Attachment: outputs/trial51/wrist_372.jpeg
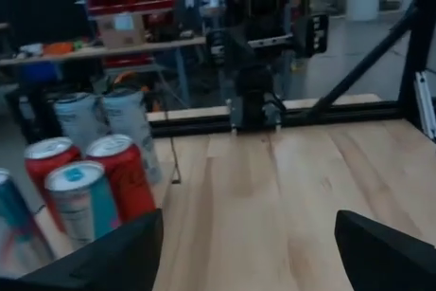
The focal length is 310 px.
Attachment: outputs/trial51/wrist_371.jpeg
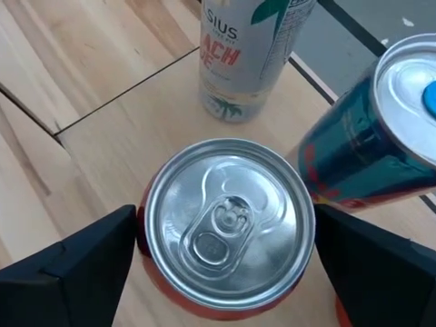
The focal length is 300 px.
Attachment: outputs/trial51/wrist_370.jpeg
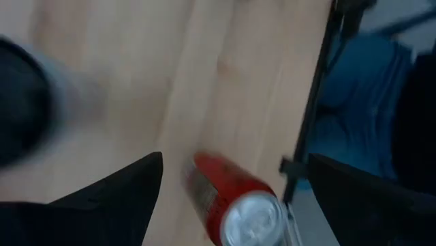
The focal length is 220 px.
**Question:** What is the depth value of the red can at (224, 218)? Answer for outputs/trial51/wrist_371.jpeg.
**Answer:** 3.8 in

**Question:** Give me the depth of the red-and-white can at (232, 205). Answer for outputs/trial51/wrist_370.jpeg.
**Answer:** 6.4 in

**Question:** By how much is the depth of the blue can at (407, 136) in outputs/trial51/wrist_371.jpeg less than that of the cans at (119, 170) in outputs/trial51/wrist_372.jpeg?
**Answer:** 10.3 in

